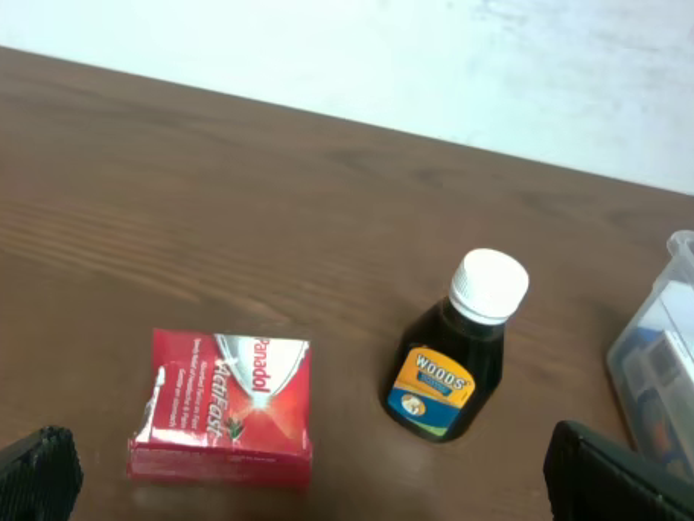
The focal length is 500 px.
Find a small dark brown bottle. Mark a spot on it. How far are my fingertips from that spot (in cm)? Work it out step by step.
Where the fingertips would meet: at (295, 450), depth: about 9.5 cm
Small dark brown bottle: at (446, 373), depth: about 24.3 cm
Ahead = object depth - fingertip depth = 24.3 - 9.5 = 14.8 cm
Right of the fingertips: about 7.3 cm
Down from the fingertips: about 1.4 cm
Total distance = sqrt(ahead^2 + right^2 + down^2) = sqrt(14.8^2 + 7.3^2 + 1.4^2) = 16.6 cm
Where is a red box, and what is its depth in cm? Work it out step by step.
Location: (227, 410)
Edges: (147, 404), (307, 411)
Span in pixels = sqrt((307 - 147)^2 + (411 - 404)^2) = 160 px
True span: about 7.6 cm
Depth = focal length * true span / span in pixels = 500 * 7.6 / 160 = 23.8 cm
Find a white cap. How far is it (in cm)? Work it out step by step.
Location: (490, 281)
Edges: (470, 319), (505, 255)
Span in pixels = sqrt((505 - 470)^2 + (319 - 255)^2) = 73 px
True span: about 3.3 cm
Depth = focal length * true span / span in pixels = 500 * 3.3 / 73 = 22.6 cm
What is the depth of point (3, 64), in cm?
57.2
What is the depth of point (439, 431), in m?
0.269
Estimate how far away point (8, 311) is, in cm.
30.4
